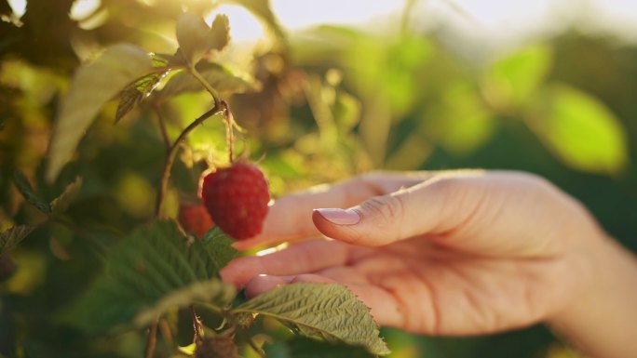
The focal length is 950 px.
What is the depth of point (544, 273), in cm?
46.8
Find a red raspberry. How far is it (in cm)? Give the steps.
Position in the image: (237, 199)
Edges: (228, 167), (247, 238)
Apparent span = √((247 − 228)² + (238 − 167)²) = 73 px
True span ≈ 2.5 cm
Distance from the camera = focal length × true span ÷ apparent span = 950 × 2.5 ÷ 73 = 32.5 cm
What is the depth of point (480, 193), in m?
0.41
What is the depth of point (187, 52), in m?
0.27
